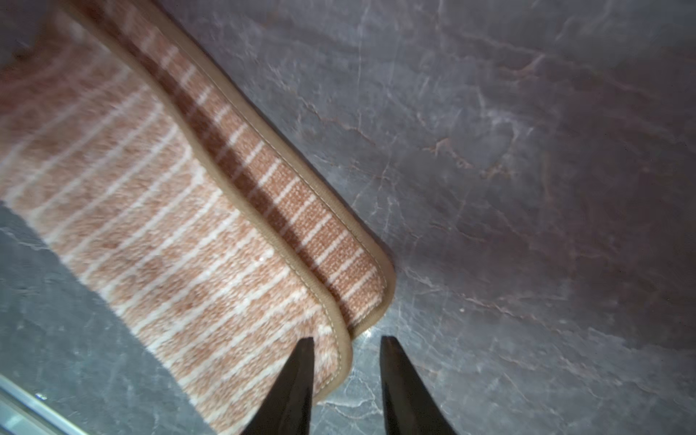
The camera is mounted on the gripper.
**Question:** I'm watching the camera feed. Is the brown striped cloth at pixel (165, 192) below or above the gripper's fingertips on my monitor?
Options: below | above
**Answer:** above

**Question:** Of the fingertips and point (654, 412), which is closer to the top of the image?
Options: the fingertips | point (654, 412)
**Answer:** the fingertips

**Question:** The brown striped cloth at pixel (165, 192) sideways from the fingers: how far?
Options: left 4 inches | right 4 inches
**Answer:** left 4 inches

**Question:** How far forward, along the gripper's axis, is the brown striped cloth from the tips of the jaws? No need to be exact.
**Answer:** 3 inches

